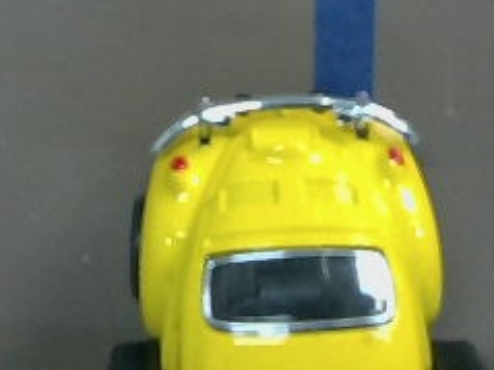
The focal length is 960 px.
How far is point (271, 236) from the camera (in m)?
0.134
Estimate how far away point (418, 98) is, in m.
0.162
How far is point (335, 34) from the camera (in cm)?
16.0
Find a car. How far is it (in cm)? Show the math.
Pixel: (288, 249)
Edges: (143, 321), (430, 321)
Apparent span = 430 − 143 = 287 px
Real span ≈ 4.3 cm
Depth = focal length × real span ÷ apparent span = 960 × 4.3 ÷ 287 = 14.4 cm
